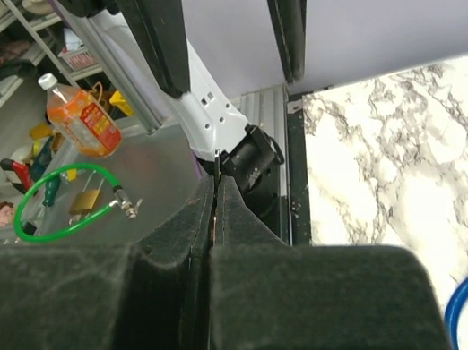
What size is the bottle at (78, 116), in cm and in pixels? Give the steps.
Physical size ≈ 20.4 cm
Opposite edges: (39, 78), (113, 151)
Apparent size = sqrt((113 - 39)^2 + (151 - 78)^2) = 104 px
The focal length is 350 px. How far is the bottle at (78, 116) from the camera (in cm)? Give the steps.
Depth = focal length * physical size / apparent size = 350 * 20.4 / 104 = 68.7 cm
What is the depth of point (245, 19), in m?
0.63
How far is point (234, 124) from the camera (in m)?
0.41
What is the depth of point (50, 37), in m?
2.25
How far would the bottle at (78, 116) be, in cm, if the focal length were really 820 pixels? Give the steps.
Depth = focal length * physical size / apparent size = 820 * 20.4 / 104 = 160.8 cm
